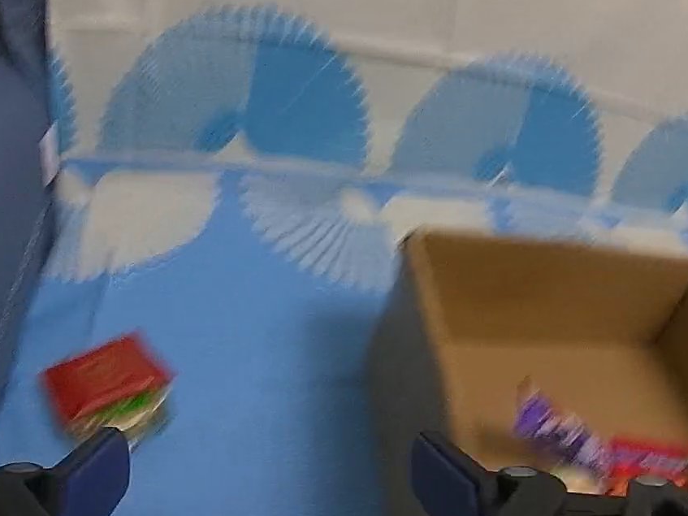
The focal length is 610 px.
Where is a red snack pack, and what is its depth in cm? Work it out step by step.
Pixel: (108, 382)
Edges: (54, 420), (168, 370)
Apparent size = √((168 - 54)² + (420 - 370)²) = 124 px
Actual size ≈ 8.6 cm
Depth = focal length × actual size / apparent size = 610 × 8.6 / 124 = 42.3 cm
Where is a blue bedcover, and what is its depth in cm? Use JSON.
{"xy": [274, 321], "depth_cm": 51.4}
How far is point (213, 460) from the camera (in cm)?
40.4
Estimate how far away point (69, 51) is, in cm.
53.2
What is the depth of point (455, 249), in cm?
40.8
